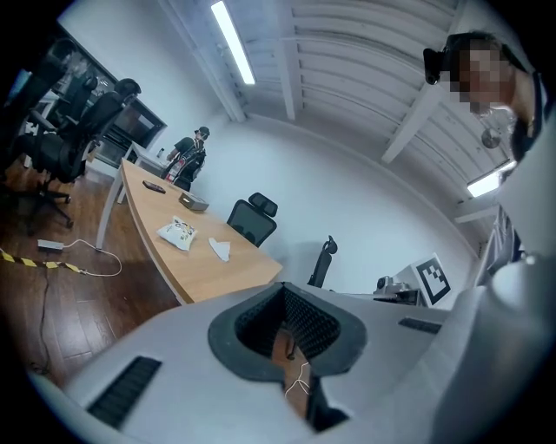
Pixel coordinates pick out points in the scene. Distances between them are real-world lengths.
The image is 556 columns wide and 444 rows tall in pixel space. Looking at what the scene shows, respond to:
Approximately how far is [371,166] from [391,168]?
309mm

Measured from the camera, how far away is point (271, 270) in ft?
2.355

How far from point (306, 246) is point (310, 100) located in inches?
93.79

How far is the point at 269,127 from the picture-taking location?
217.7cm

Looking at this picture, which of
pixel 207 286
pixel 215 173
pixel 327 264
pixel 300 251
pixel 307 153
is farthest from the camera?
pixel 215 173

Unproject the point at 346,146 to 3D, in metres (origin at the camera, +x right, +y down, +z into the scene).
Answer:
(1.015, -1.147, 1.725)

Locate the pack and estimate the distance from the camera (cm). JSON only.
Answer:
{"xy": [178, 232], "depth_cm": 36.3}

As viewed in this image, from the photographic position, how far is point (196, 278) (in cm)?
28.8

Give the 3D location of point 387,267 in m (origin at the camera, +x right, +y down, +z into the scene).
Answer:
(1.458, 0.641, 1.437)

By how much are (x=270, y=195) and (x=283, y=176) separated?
1.175ft

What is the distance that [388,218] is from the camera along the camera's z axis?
1543 mm

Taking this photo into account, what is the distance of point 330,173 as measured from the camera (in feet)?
5.911

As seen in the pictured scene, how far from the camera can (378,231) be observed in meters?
1.549

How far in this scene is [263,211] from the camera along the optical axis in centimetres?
146.4

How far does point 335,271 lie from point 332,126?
2.278m

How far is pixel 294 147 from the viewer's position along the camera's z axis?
1.988m

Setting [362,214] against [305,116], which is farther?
[305,116]

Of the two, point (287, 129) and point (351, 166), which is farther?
point (287, 129)
